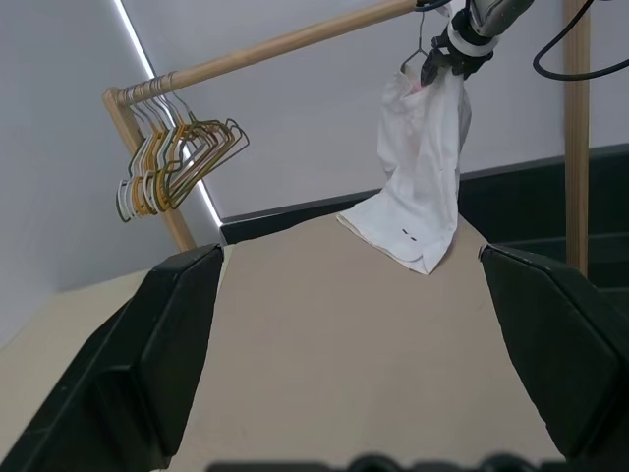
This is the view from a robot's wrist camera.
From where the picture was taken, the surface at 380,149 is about 684 mm away.
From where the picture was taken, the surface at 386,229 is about 616 mm away.
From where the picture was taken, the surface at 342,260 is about 573 mm away.
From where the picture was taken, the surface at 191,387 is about 76 mm away.
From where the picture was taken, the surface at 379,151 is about 687 mm away.
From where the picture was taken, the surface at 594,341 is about 63 mm away.
